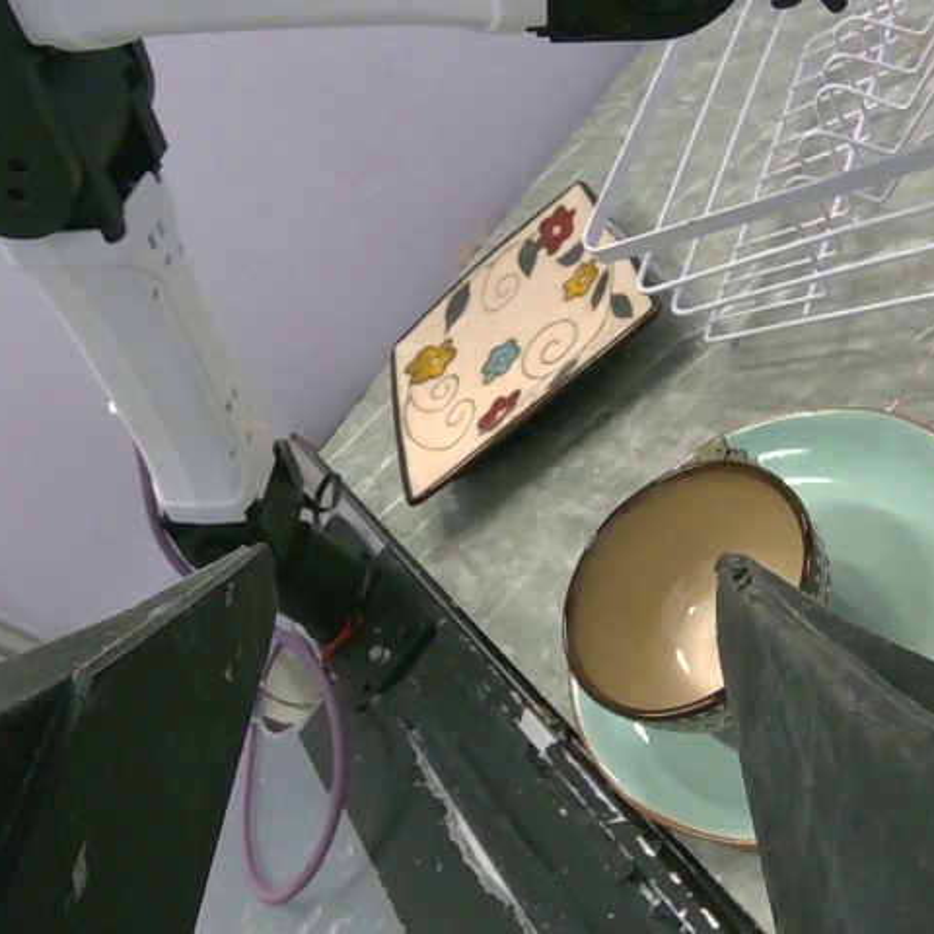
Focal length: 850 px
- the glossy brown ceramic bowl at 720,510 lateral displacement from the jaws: 9 centimetres right.
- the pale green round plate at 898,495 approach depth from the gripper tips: 14 centimetres.
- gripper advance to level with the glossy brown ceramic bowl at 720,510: 14 centimetres.
